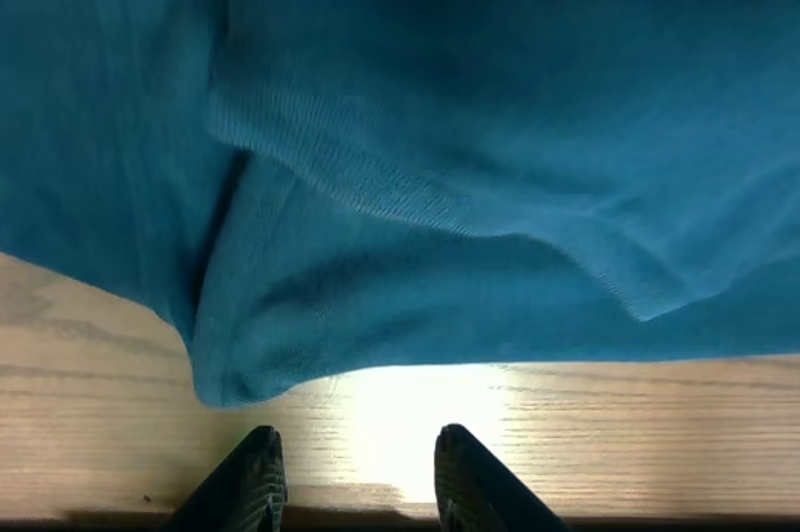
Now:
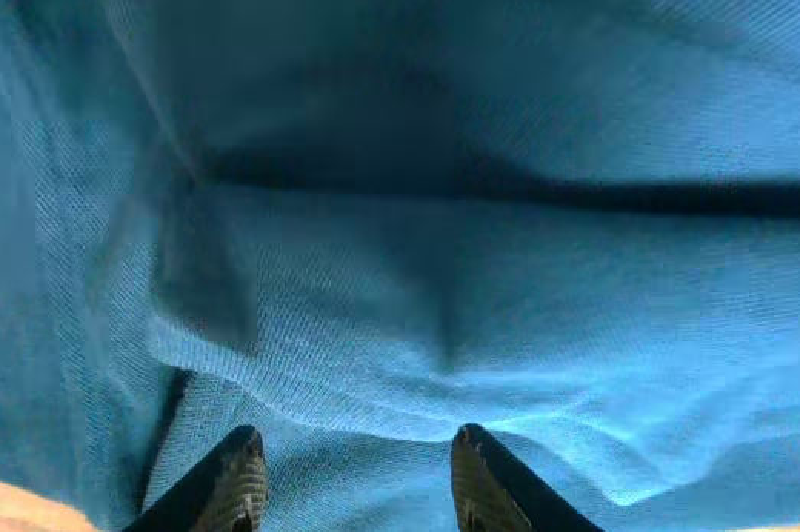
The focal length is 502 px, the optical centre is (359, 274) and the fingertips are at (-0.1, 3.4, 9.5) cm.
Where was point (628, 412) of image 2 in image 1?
[661, 212]
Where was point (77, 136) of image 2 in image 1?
out of view
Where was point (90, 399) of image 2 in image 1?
[150, 192]
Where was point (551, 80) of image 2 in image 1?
out of view
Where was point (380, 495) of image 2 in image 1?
[417, 300]
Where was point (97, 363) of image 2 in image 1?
[157, 154]
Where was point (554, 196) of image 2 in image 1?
out of view
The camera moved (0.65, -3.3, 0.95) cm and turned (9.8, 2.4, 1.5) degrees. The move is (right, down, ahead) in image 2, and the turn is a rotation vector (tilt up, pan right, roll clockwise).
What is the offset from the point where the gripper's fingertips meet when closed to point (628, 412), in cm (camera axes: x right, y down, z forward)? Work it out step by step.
In image 1: (661, 212)
Lens distortion: small
Without the rotation = (661, 212) rotated by (-9.8, -2.4, -1.5) degrees = (630, 291)
Parallax in y = 291 - 412 = -121 px
Pixels from centre = 291 - 274 = 17 px
Depth = (focal length * move down - pixels from centre * move ahead) / parallax = (502 * (-3.3) - 17 * 0.95) / (-121) = (-1656.6 - 16.15) / (-121) = -1672.75 / (-121) = 13.8 cm
Right of the camera = (x - centre x) * depth / focal length = (628 - 359) * 13.8 / 502 = 7.4 cm
Down from the camera = (y - centre y) * depth / focal length = (412 - 274) * 13.8 / 502 = 3.8 cm
From the fingertips = (right, down, depth) - fingertips = (7.4, 3.8, 13.8) - (-0.1, 3.4, 9.5) = (7.5, 0.4, 4.3) cm
Between the fingers? no
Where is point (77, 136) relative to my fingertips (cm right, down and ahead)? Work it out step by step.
In image 1: out of view, so can't triangulate
Depth by eye ~ 11.9 cm
Right of the camera = (x - centre x) * depth / focal length = (77 - 359) * 11.9 / 502 = -6.7 cm
Down from the camera = (y - centre y) * depth / focal length = (136 - 274) * 11.9 / 502 = -3.3 cm
From the fingertips = (right, down, depth) - fingertips = (-6.7, -3.3, 11.9) - (-0.1, 3.4, 9.5) = (-6.6, -6.7, 2.4) cm
Between the fingers? no
